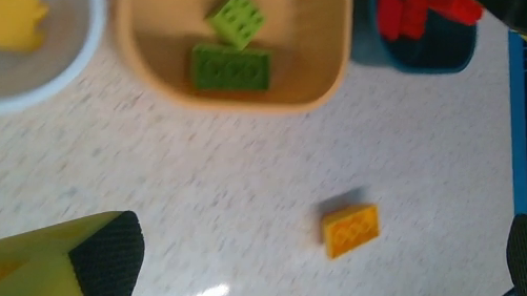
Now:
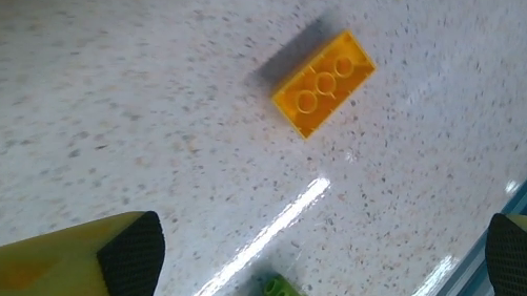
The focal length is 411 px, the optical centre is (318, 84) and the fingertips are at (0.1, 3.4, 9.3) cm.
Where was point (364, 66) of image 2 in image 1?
[374, 231]
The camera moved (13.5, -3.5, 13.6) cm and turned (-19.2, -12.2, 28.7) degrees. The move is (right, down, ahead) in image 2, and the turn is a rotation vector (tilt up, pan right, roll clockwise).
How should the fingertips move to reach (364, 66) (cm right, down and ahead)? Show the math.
Match in image 1: (374, 231)
Lens distortion: small
With the camera's turn undone = (374, 231) rotated by (19.2, 12.2, -28.7) degrees = (492, 30)
Shift in x = 492 - 364 = 128 px
Pixels from centre = 492 - 318 = 174 px
Depth = (focal length * move right - pixels from centre * move ahead) / shift = (411 * 13.5 - 174 * 13.6) / 128 = (5548.5 - 2366.4) / 128 = 3182.1 / 128 = 24.9 cm
Right of the camera = (x - centre x) * depth / focal length = (364 - 318) * 24.9 / 411 = 2.8 cm
Down from the camera = (y - centre y) * depth / focal length = (66 - 84) * 24.9 / 411 = -1.1 cm
Offset = (right, down, depth) - fingertips = (2.8, -1.1, 24.9) - (0.1, 3.4, 9.3) = (2.7, -4.5, 15.6) cm
Would closing now pinch that exact spot? no
